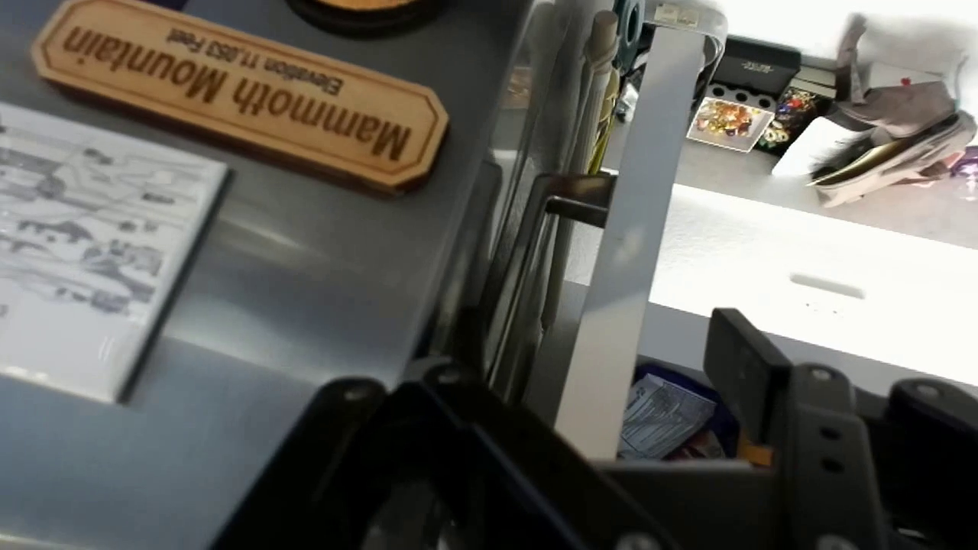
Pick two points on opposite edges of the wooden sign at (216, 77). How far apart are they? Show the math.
Real size ≈ 11.4 cm
Opposite edges: (47, 23), (438, 150)
Size in pixels = √((438 − 47)² + (150 − 23)²) = 411 px
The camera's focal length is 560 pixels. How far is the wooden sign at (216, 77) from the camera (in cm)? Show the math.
Depth = focal length × real size ÷ size in pixels = 560 × 11.4 ÷ 411 = 15.5 cm
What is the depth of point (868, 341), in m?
0.85
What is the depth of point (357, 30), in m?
0.17
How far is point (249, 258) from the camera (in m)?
0.14
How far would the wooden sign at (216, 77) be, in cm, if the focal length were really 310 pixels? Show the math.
Depth = focal length × real size ÷ size in pixels = 310 × 11.4 ÷ 411 = 8.6 cm
